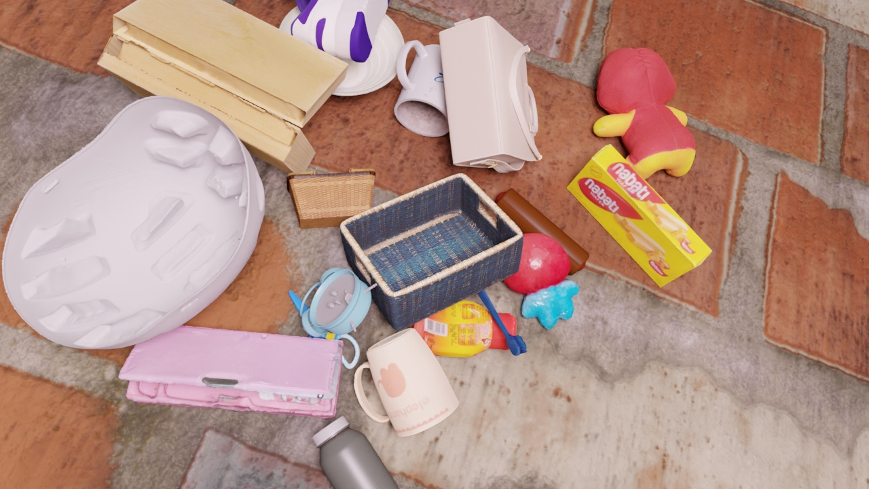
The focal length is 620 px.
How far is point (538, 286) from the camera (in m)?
0.799
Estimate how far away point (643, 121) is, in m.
0.891
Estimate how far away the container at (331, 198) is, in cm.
81.1
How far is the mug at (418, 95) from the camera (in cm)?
87.0
